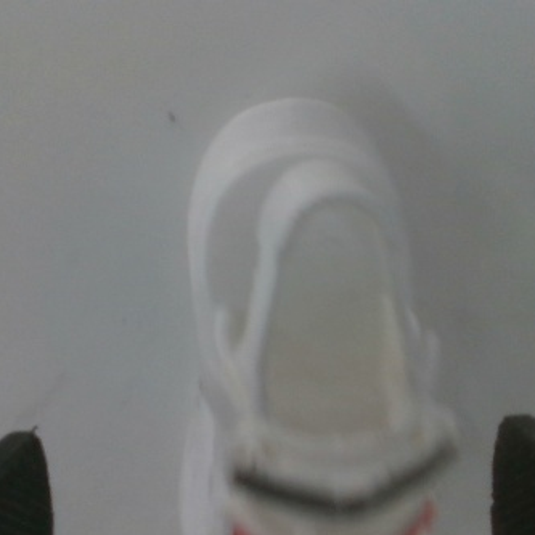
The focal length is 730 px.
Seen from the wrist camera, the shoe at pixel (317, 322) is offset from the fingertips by 0.011 m right.
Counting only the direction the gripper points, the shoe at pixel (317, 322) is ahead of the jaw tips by 0.056 m.
